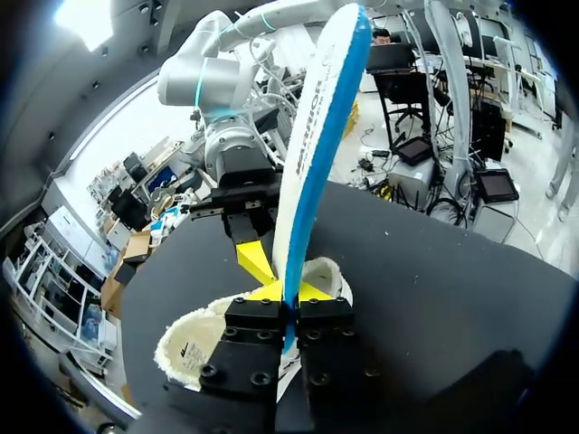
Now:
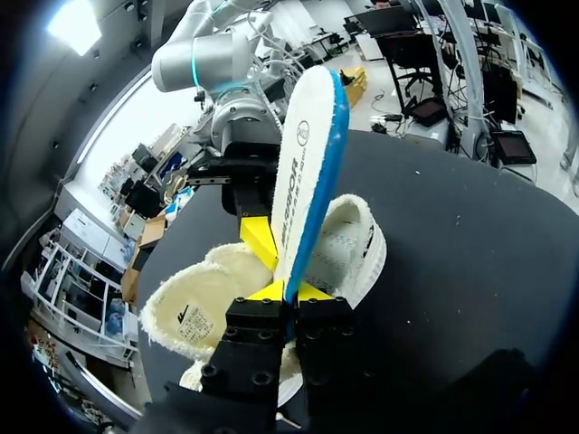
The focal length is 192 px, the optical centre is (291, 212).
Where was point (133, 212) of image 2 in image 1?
[118, 220]
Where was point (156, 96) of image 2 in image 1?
[155, 105]
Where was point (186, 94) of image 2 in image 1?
[184, 110]
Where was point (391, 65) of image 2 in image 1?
[383, 99]
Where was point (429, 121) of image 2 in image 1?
[414, 161]
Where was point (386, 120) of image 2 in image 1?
[374, 156]
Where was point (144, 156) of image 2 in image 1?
[134, 165]
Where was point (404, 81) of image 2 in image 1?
[395, 116]
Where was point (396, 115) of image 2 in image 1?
[384, 151]
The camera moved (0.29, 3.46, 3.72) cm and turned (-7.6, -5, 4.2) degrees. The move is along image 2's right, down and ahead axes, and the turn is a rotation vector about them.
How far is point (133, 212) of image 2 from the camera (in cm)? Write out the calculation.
Match in image 1: (118, 220)
Lens distortion: too large to triangulate
Depth ≈ 270.4 cm
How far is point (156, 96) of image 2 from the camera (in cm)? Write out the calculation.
Match in image 1: (155, 105)
Lens distortion: too large to triangulate
Depth ≈ 285.3 cm
